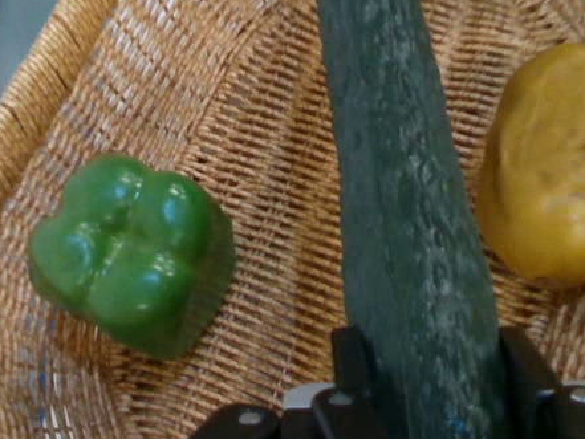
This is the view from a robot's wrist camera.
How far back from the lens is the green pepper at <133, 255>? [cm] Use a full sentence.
The distance from the camera to the green pepper at <133, 255> is 26.8 cm.
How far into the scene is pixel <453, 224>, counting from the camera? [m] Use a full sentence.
Pixel <453, 224> is at a depth of 0.174 m.
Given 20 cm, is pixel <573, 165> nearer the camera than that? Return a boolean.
False
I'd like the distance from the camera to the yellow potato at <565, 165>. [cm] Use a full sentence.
From the lens, the yellow potato at <565, 165> is about 26.9 cm away.
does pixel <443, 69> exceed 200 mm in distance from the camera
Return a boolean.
True
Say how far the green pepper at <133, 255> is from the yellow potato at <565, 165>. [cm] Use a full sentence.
Measured in 3D, the distance from the green pepper at <133, 255> to the yellow potato at <565, 165> is 14.7 cm.
